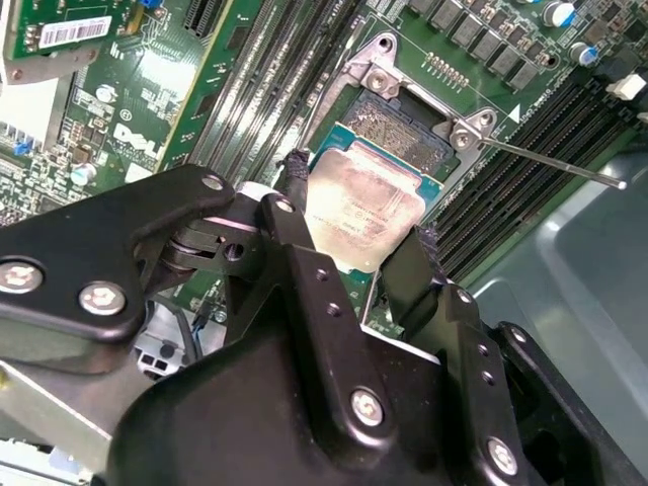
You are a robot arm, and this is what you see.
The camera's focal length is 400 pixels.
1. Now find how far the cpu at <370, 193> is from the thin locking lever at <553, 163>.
6.4 cm
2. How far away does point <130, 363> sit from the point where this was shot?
6.4 cm
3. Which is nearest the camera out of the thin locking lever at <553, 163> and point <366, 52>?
The thin locking lever at <553, 163>
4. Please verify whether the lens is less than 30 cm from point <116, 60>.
Yep
